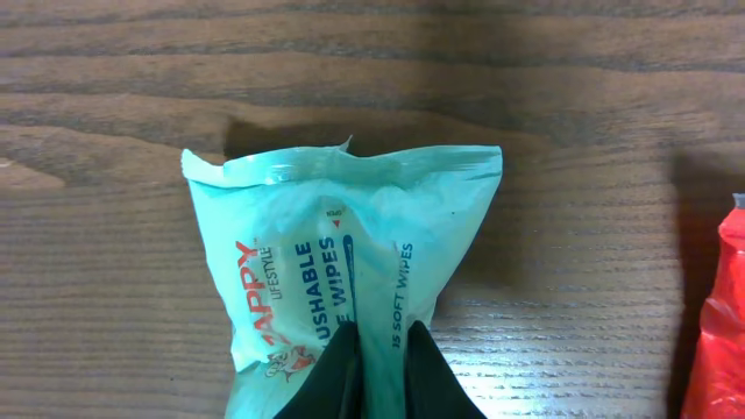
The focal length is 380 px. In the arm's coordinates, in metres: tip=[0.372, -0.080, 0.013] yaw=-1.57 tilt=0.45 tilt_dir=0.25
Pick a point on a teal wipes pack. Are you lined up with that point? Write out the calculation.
Teal wipes pack: at (338, 221)
Spot straight below the gripper: (371, 343)
Offset right in the image ~ -0.012 m
Offset up in the image ~ 0.030 m
Image right, in the arm's axes = (cos(yaw), sin(yaw)) = (cos(-1.57), sin(-1.57)) = (0.001, -1.000)
Image up, in the arm's axes = (-sin(yaw), cos(yaw)) = (1.000, 0.001)
Move = offset right * image right + offset up * image up = -0.012 * (0.001, -1.000) + 0.030 * (1.000, 0.001) = (0.030, 0.012) m
New position = tip + move = (0.372, -0.080) + (0.030, 0.012) = (0.402, -0.068) m
Distance to move = sqrt(0.030**2 + 0.012**2) = 0.032 m
Lined up (within 0.02 m)? 0.032 >= 0.02, so no
